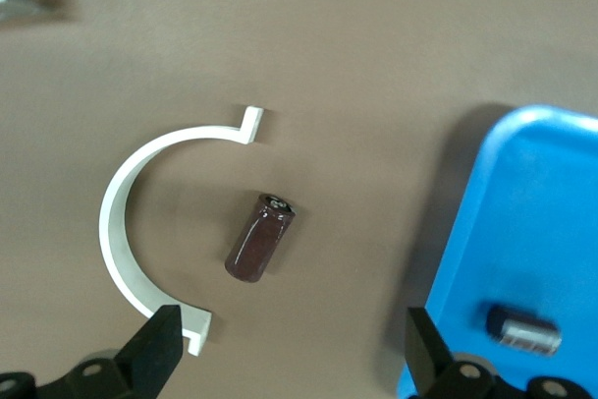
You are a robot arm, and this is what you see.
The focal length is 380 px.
Operator: Please say distance from gripper finger tip until the brown cylindrical electrolytic capacitor. Reply in plain English.
Robot: Straight-line range from the fingertips to the brown cylindrical electrolytic capacitor: 11.2 centimetres.
Operator: How far is the white curved bracket from the end effector fingertips? Reply in plain English.
Robot: The straight-line distance between the gripper tips and the white curved bracket is 17.9 centimetres.
